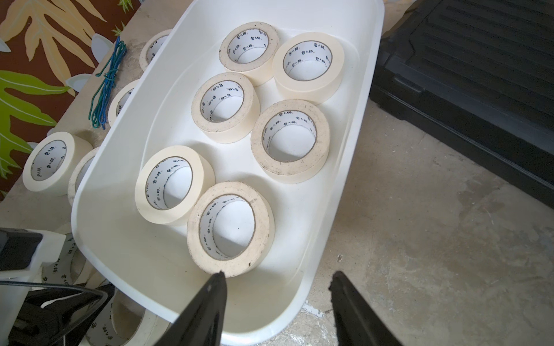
<question>Measuring the gap starting at the gripper and ending at the top cream-beige masking tape roll at (249, 47), which direction would the ruler point, from the camera's view, left or right?</question>
<answer>left</answer>
<question>Where would the white smooth plastic tub at (137, 251) land, bottom or top, once the image is given a quarter-turn clockwise?</question>
<answer>top</answer>
